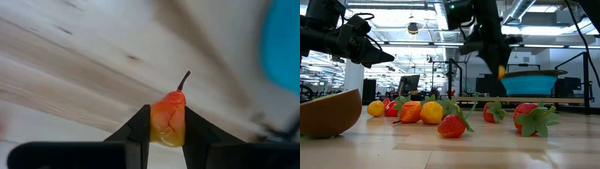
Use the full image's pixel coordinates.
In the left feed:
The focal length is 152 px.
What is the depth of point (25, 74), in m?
0.159
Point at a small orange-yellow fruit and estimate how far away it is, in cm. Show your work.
Position in the image: (167, 118)
Edge pixels: (151, 106), (185, 109)
Size in pixels = √((185 − 151)² + (109 − 106)²) = 34 px
Real size ≈ 2.1 cm
Distance from the camera = focal length × real size ÷ size in pixels = 152 × 2.1 ÷ 34 = 9.4 cm
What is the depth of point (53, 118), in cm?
17.9
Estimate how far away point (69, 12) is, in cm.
15.7
